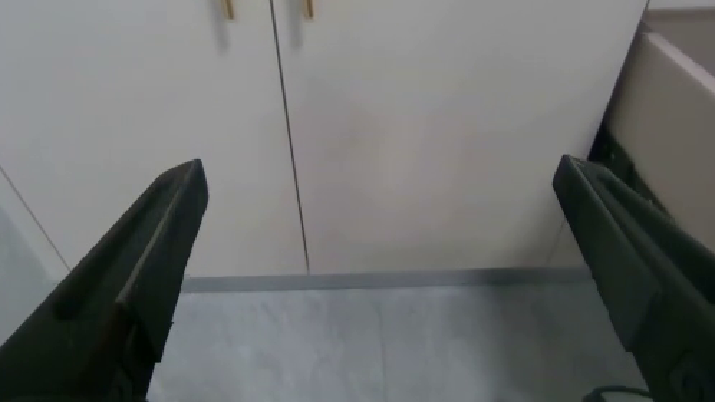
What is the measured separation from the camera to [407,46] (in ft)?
1.672

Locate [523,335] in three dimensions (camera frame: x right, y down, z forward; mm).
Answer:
(285, 231, 808)

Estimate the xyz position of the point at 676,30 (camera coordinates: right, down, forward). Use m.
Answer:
(0.392, -0.209, 0.570)

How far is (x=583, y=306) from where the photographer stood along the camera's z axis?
2.771 feet

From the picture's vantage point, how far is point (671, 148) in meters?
0.513

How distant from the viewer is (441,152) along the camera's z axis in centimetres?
61.5

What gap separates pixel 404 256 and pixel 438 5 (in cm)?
40.2

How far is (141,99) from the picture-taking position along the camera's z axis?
1.767ft

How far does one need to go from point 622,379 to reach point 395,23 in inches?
26.44

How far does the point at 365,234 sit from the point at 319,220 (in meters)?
0.078

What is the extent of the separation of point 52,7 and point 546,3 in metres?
0.510

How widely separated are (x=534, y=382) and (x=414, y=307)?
0.227 m

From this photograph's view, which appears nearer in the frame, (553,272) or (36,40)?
(36,40)

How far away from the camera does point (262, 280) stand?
2.724ft

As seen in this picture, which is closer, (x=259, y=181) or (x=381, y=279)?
(x=259, y=181)

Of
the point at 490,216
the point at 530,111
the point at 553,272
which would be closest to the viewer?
the point at 530,111

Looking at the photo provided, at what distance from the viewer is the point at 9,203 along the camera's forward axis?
624 mm

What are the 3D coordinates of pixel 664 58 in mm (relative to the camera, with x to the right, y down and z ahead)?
(332, -155, 504)

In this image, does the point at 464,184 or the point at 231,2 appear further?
the point at 464,184

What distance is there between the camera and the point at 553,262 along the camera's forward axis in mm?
787

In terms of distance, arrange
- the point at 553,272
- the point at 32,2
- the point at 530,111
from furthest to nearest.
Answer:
the point at 553,272
the point at 530,111
the point at 32,2

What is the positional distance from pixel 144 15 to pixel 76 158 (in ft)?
0.758

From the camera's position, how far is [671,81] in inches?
19.51
